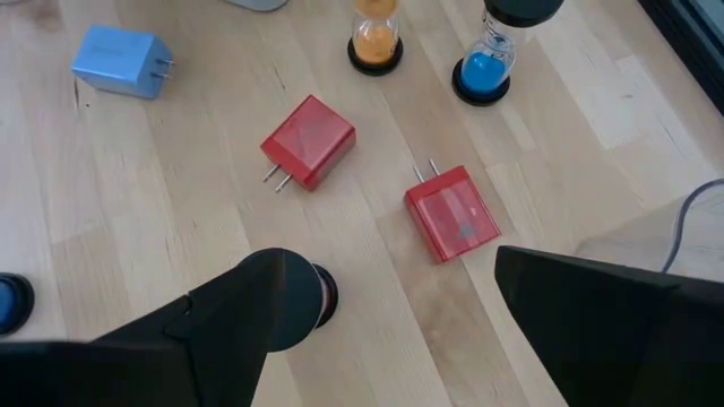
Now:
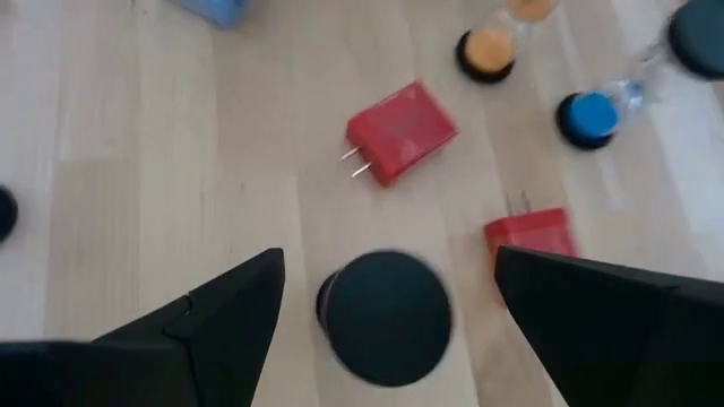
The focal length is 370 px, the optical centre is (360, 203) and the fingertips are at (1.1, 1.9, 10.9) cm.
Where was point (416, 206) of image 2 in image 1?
[342, 198]
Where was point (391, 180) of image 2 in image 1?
[310, 184]
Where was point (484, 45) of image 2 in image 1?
[365, 44]
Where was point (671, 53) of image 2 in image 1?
[491, 13]
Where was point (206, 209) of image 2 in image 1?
[172, 252]
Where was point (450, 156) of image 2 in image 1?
[363, 146]
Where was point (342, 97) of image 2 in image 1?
[259, 126]
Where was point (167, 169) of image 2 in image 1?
[134, 227]
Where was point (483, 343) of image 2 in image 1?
[424, 299]
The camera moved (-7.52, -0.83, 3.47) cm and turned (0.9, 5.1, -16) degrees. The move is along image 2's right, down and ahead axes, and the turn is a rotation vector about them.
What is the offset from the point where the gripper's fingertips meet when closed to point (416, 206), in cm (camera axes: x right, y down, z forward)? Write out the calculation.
In image 1: (342, 198)
Lens distortion: small
With the camera's turn undone = (342, 198) rotated by (-0.9, -5.1, 16) degrees = (310, 194)
Parallax in x = 310 - 416 = -106 px
Pixels from centre = 310 - 360 = -50 px
Depth = (focal length · move right - pixels from centre · move ahead) / parallax = (370 · (-7.52) - (-50) · 3.47) / (-106) = (-2782.4 - (-173.5)) / (-106) = -2608.9 / (-106) = 24.6 cm
Right of the camera = (x - centre x) · depth / focal length = (416 - 360) · 24.6 / 370 = 3.7 cm
Down from the camera = (y - centre y) · depth / focal length = (206 - 203) · 24.6 / 370 = 0.2 cm
From the fingertips = (right, down, depth) - fingertips = (3.7, 0.2, 24.6) - (1.1, 1.9, 10.9) = (2.6, -1.7, 13.7) cm
Would closing now pinch that exact spot? no
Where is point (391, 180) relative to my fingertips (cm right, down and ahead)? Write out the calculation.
In image 1: (310, 184)
Lens distortion: small
With the camera's turn undone = (310, 184) rotated by (-0.9, -5.1, 16) degrees = (283, 172)
Parallax in x = 283 - 391 = -108 px
Pixels from centre = 283 - 360 = -77 px
Depth = (focal length · move right - pixels from centre · move ahead) / parallax = (370 · (-7.52) - (-77) · 3.47) / (-108) = (-2782.4 - (-267.19)) / (-108) = -2515.21 / (-108) = 23.3 cm
Right of the camera = (x - centre x) · depth / focal length = (391 - 360) · 23.3 / 370 = 2.0 cm
Down from the camera = (y - centre y) · depth / focal length = (180 - 203) · 23.3 / 370 = -1.4 cm
From the fingertips = (right, down, depth) - fingertips = (2.0, -1.4, 23.3) - (1.1, 1.9, 10.9) = (0.9, -3.3, 12.4) cm
Would closing now pinch that exact spot? no
